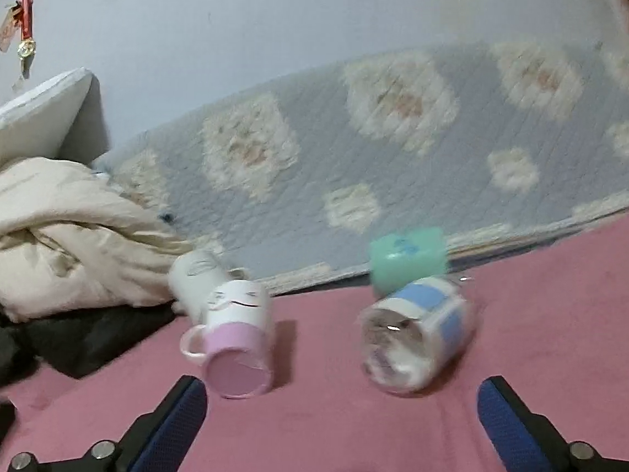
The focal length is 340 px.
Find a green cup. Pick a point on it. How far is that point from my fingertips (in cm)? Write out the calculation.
Where the fingertips would meet: at (345, 374), depth ~ 12.9 cm
Green cup: at (412, 256), depth ~ 37.5 cm
Ahead = object depth - fingertip depth = 37.5 - 12.9 = 24.6 cm
Right of the fingertips ~ 7.7 cm
Down from the fingertips ~ -6.4 cm
Total distance = sqrt(ahead**2 + right**2 + down**2) = sqrt(24.6**2 + 7.7**2 + (-6.4)**2) = 26.6 cm
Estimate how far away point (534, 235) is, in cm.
47.7
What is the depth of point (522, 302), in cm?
32.8
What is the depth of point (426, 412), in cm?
25.3
